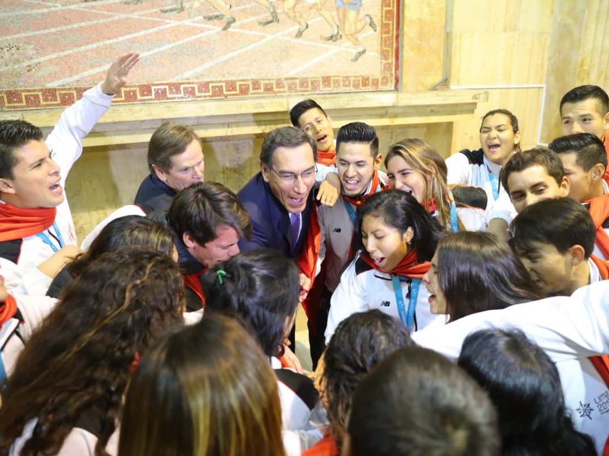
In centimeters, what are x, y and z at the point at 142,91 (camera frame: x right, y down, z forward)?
(-160, -135, 424)

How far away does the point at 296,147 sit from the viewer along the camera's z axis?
2.53m

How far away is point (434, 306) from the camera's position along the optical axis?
1.75 meters

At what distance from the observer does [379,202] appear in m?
2.17

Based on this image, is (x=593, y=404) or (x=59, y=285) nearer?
(x=593, y=404)

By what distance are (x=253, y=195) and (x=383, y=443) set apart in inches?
82.6

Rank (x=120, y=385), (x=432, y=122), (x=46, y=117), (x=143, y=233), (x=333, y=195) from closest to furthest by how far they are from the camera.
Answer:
(x=120, y=385) → (x=143, y=233) → (x=333, y=195) → (x=46, y=117) → (x=432, y=122)

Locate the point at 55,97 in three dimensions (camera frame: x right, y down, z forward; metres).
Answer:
(-2.34, -1.23, 4.04)

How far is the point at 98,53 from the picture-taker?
4047mm

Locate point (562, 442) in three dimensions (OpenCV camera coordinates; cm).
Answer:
(65, 54, 107)

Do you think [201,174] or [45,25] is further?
[45,25]

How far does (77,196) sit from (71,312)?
369cm

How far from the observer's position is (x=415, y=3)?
4.69 meters

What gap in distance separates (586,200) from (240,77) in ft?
11.1

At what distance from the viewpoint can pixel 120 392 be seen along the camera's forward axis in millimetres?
1145

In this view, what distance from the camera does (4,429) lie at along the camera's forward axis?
1.04 m

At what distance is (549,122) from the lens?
212 inches

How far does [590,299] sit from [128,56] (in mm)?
2920

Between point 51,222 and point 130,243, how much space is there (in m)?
0.95

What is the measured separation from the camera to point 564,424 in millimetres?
1108

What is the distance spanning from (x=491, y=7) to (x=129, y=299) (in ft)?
17.4

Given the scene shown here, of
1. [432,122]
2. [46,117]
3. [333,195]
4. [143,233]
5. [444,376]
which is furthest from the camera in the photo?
[432,122]

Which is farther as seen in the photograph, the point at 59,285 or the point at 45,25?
the point at 45,25
